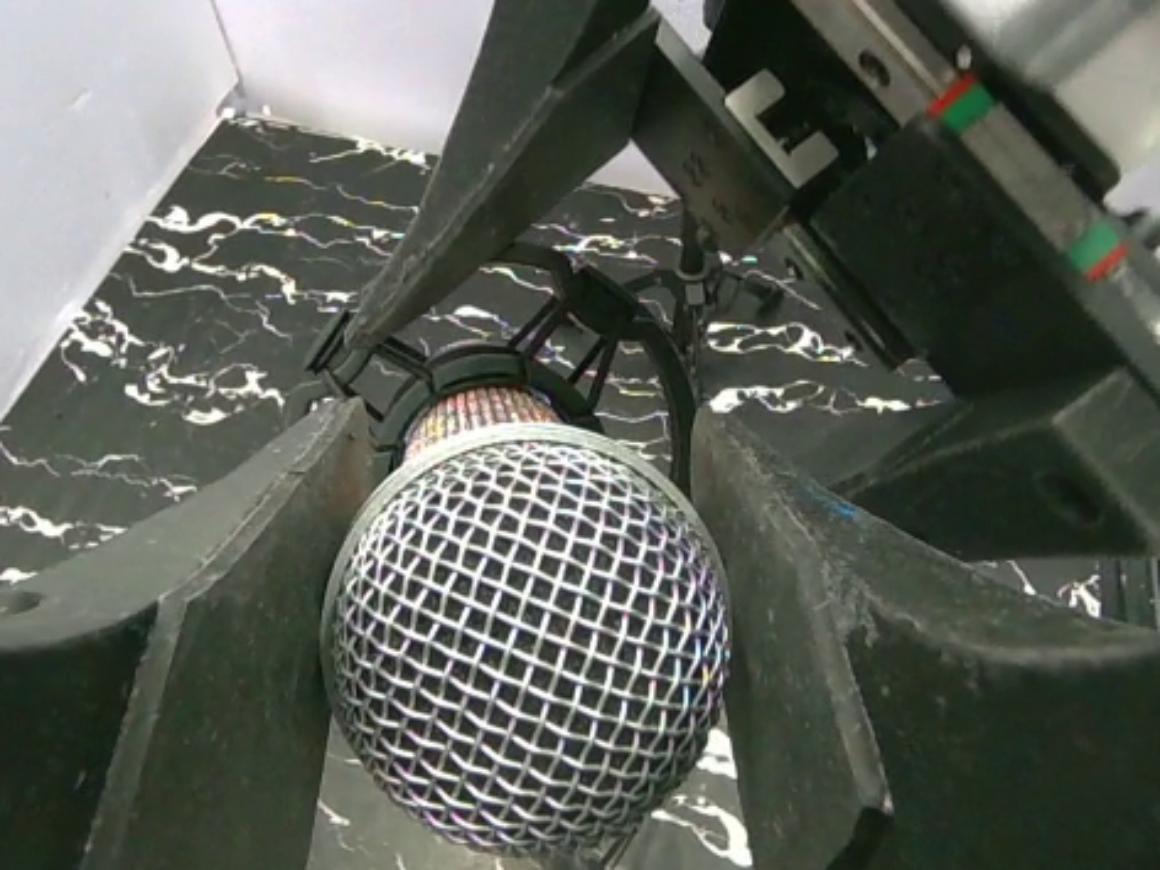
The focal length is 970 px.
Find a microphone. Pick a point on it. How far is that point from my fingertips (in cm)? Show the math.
Where the fingertips would meet: pixel (530, 430), depth: about 14.9 cm
Microphone: pixel (524, 625), depth: about 10.5 cm
Ahead = object depth - fingertip depth = 10.5 - 14.9 = -4.4 cm
Right of the fingertips: about 0.0 cm
Down from the fingertips: about 1.6 cm
Straight-line distance = sqrt(ahead^2 + right^2 + down^2) = sqrt((-4.4)^2 + 0.0^2 + 1.6^2) = 4.7 cm
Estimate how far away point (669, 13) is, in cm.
68.0
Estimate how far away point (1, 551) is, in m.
0.593
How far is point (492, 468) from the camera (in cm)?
11.6
